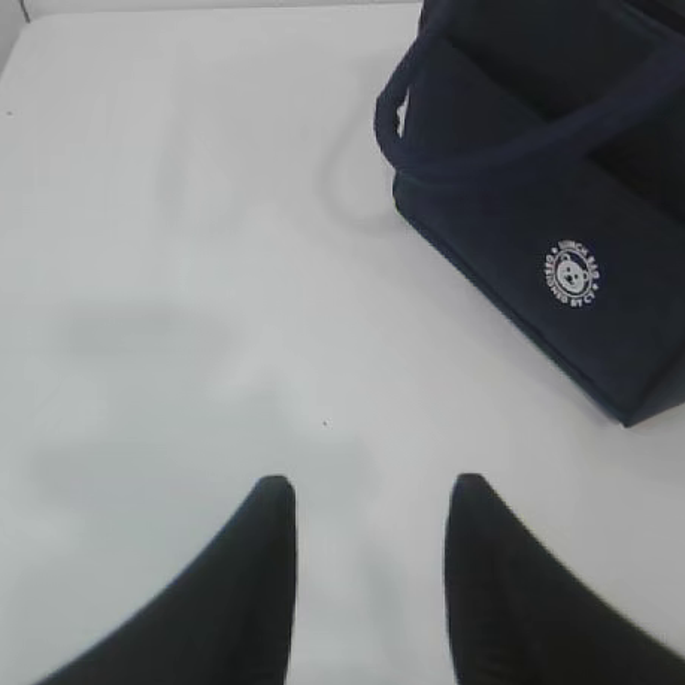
Prompt: Taking max over x of the image's centre point and the bag at (617, 163), which would be picked, the centre or the object?
Response: the object

Prompt: Splitting the image down the middle, would the left piece hold more or less of the white round logo than the right piece?
Response: less

Prompt: To centre the white round logo, which direction would be counterproductive to pan, right or left?
Response: left

